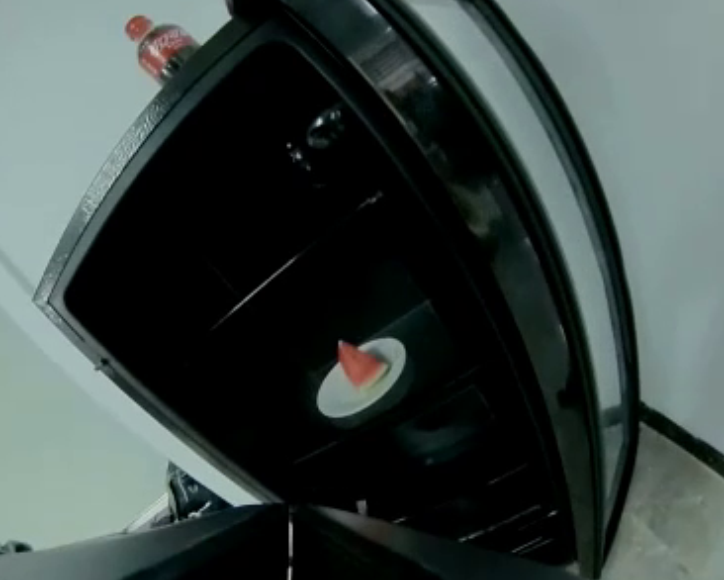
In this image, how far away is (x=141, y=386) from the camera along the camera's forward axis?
0.241 m

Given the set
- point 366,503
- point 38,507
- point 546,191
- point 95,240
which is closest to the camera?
point 546,191

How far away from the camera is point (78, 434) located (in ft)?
1.970

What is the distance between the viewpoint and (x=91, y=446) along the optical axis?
621 mm

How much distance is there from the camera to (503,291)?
0.213 metres

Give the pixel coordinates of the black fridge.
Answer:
[260,254]

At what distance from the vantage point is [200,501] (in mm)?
623

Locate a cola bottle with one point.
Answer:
(159, 42)

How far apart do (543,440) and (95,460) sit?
120.4 centimetres

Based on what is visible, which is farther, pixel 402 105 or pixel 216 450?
pixel 216 450

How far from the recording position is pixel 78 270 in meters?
0.202

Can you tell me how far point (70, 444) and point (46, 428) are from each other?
100 mm

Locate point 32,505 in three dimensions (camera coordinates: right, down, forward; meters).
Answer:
(-1.373, 0.851, 0.555)

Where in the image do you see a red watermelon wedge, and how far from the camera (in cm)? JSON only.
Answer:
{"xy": [359, 375], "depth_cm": 38.1}

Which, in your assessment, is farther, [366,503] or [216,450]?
[366,503]

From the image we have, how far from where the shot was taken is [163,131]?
183mm

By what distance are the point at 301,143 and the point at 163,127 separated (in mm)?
110

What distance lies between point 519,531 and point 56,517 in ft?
5.634

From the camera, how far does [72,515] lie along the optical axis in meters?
0.627

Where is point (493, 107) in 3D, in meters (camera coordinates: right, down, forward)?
(0.071, -0.097, 0.151)
